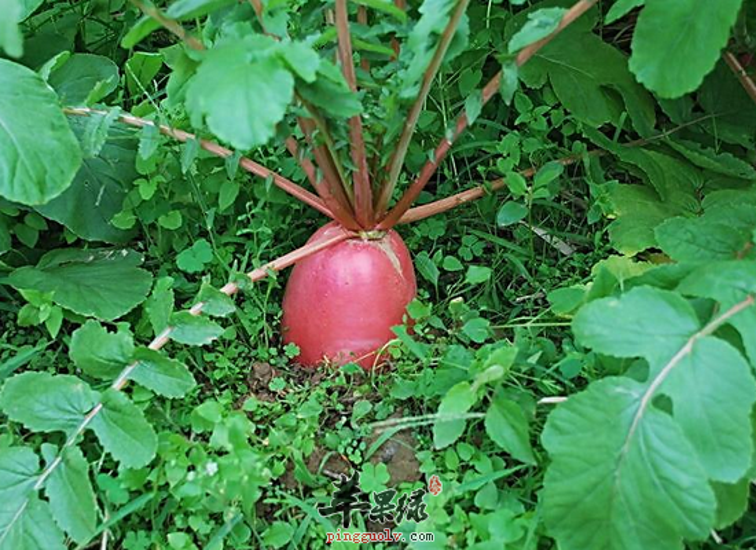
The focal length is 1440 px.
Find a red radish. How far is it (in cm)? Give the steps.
Pixel: (348, 297)
Edge pixels: (297, 359), (400, 237)
Size in the image = √((400 − 297)² + (359 − 237)²) = 160 px
True size ≈ 12.3 cm
Depth = focal length × true size ÷ size in the image = 1440 × 12.3 ÷ 160 = 110.7 cm
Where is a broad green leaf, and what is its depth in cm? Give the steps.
Pixel: (88, 281)
Edge pixels: (11, 274), (150, 285)
Size in the image = √((150 − 11)² + (285 − 274)²) = 139 px
True size ≈ 10.9 cm
Depth = focal length × true size ÷ size in the image = 1440 × 10.9 ÷ 139 = 112.9 cm
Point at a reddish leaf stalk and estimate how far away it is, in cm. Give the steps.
Pixel: (217, 151)
Edge pixels: (63, 110), (333, 215)
Size in the image = √((333 − 63)² + (215 − 110)²) = 290 px
True size ≈ 22.5 cm
Depth = focal length × true size ÷ size in the image = 1440 × 22.5 ÷ 290 = 111.7 cm
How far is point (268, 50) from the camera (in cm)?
88.9
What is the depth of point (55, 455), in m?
0.980
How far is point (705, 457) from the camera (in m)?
0.881
